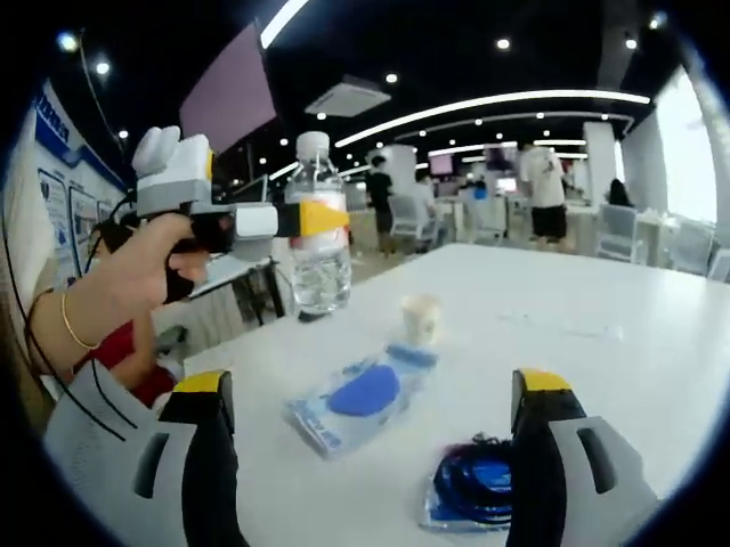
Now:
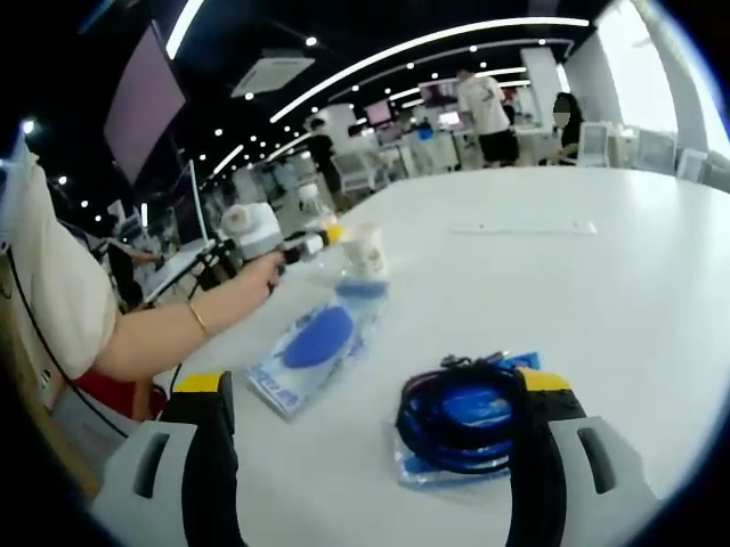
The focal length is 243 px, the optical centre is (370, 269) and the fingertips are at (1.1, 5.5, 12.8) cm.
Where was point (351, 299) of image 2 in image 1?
[401, 363]
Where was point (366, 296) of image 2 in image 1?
[415, 364]
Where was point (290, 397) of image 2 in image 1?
[333, 439]
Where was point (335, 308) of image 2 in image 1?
[385, 367]
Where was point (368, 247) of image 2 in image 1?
[427, 320]
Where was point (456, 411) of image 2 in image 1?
[482, 477]
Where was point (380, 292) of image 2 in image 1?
[429, 363]
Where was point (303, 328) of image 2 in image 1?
[352, 378]
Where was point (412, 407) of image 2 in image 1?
[450, 470]
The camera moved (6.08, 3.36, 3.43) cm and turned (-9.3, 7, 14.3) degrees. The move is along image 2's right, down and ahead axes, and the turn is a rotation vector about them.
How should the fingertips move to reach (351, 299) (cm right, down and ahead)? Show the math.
In image 1: (401, 363)
Lens distortion: too large to triangulate
Depth by eye ≈ 35.3 cm
Right of the camera = (x − centre x) × depth / focal length = (351 − 370) × 35.3 / 243 = -2.8 cm
Down from the camera = (y − centre y) × depth / focal length = (299 − 269) × 35.3 / 243 = 4.4 cm
Offset = (right, down, depth) − fingertips = (-2.8, 4.4, 35.3) − (1.1, 5.5, 12.8) = (-3.9, -1.1, 22.5) cm
Would closing now pinch that exact spot? no
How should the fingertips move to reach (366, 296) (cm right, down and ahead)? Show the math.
In image 1: (415, 364)
Lens distortion: too large to triangulate
Depth by eye ≈ 34.4 cm
Right of the camera = (x − centre x) × depth / focal length = (366 − 370) × 34.4 / 243 = -0.6 cm
Down from the camera = (y − centre y) × depth / focal length = (296 − 269) × 34.4 / 243 = 3.8 cm
Offset = (right, down, depth) − fingertips = (-0.6, 3.8, 34.4) − (1.1, 5.5, 12.8) = (-1.7, -1.7, 21.6) cm
Would closing now pinch that exact spot? no
